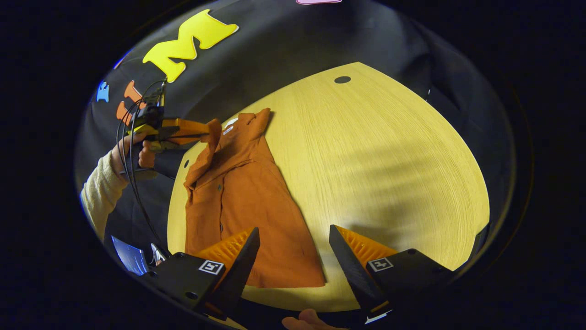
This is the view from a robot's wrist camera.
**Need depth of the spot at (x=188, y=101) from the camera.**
41.3 centimetres

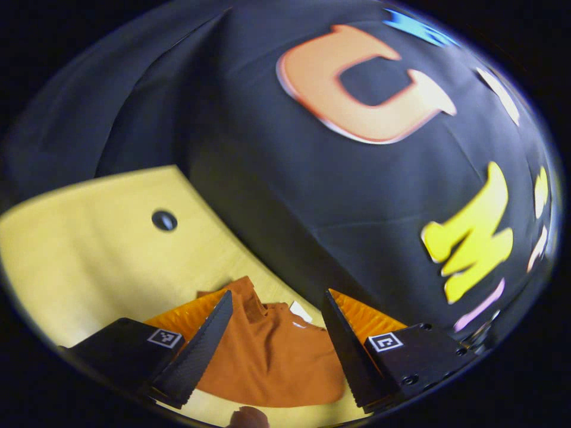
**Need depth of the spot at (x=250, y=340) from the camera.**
26.9 centimetres

